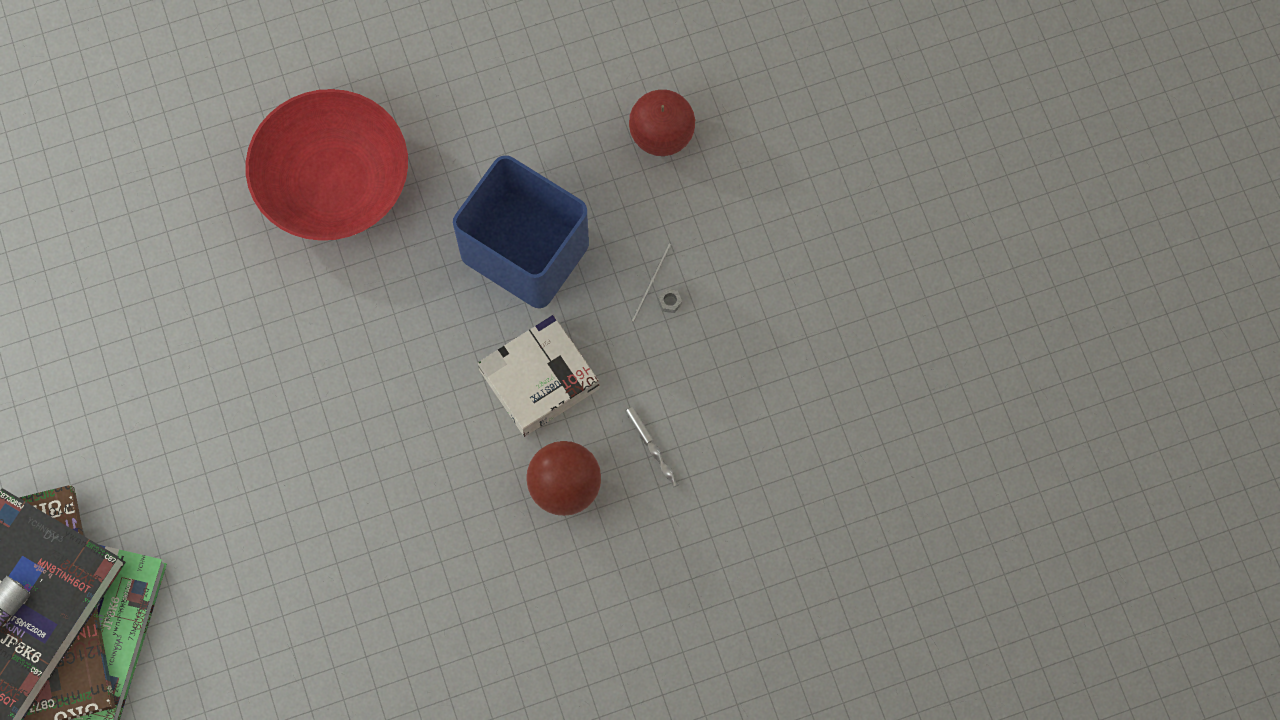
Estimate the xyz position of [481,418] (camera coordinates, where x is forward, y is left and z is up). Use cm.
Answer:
(181.1, 14.5, -5.4)

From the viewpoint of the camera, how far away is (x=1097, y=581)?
1.772 meters

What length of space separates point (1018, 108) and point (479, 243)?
21.38 inches

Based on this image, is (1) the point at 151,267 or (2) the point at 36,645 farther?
(1) the point at 151,267

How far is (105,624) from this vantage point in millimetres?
1734

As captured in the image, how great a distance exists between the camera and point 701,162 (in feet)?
6.177

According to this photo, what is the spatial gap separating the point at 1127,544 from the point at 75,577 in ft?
3.051

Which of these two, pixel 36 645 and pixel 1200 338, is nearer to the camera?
pixel 36 645

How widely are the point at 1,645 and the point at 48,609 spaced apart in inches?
1.91

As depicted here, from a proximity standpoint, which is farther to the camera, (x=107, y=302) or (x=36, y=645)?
(x=107, y=302)

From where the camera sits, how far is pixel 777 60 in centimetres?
191.3

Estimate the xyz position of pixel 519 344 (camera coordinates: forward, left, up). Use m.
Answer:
(1.800, 0.110, 0.014)

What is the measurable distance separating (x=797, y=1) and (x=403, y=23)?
38.5 centimetres

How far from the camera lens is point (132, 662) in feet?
5.704

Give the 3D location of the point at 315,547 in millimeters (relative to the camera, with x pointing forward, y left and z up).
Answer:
(1776, 292, -169)

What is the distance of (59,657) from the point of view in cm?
170.7

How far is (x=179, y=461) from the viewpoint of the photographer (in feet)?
5.898

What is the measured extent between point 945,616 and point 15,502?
2.706 feet

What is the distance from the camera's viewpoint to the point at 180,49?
191.2 cm

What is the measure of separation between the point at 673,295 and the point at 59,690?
648 millimetres

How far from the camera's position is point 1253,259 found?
6.099 feet
